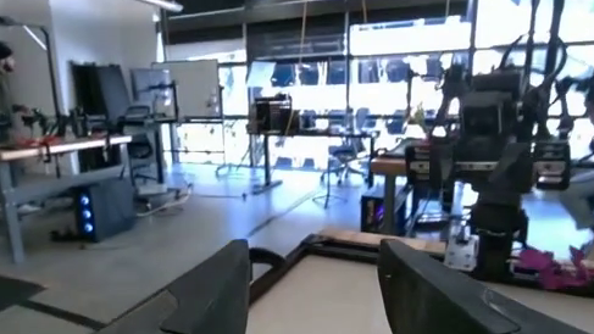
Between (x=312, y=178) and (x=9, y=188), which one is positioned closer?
(x=9, y=188)

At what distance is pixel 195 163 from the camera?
5.519m

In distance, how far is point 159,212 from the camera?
13.748 ft

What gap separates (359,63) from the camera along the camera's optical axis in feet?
15.566

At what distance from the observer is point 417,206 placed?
3236mm

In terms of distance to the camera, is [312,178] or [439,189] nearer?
[439,189]

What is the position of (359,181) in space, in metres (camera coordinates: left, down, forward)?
(-0.779, 0.183, 5.041)

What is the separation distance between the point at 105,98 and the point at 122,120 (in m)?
0.279

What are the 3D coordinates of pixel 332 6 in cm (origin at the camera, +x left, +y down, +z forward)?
(-41.1, -189.3, 480.7)

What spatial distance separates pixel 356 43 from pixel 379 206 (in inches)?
100.56

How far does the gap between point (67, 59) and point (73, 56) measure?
8.0 cm

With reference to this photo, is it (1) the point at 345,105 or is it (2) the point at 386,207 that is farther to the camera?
(1) the point at 345,105

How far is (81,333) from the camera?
1978 mm

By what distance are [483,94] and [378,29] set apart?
4.440 m

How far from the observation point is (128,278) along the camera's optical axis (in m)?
2.629

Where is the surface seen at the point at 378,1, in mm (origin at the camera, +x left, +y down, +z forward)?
(-925, -1879, 4656)

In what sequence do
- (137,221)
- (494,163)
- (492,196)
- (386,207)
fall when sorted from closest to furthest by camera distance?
(494,163), (492,196), (386,207), (137,221)

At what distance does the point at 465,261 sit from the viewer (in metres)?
0.759

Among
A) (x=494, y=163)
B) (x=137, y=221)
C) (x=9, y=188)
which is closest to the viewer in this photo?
(x=494, y=163)

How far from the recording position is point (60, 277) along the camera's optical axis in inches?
104.04

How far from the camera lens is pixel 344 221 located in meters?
3.819

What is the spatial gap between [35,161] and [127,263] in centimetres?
124.5

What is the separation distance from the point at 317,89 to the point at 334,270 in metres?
4.277
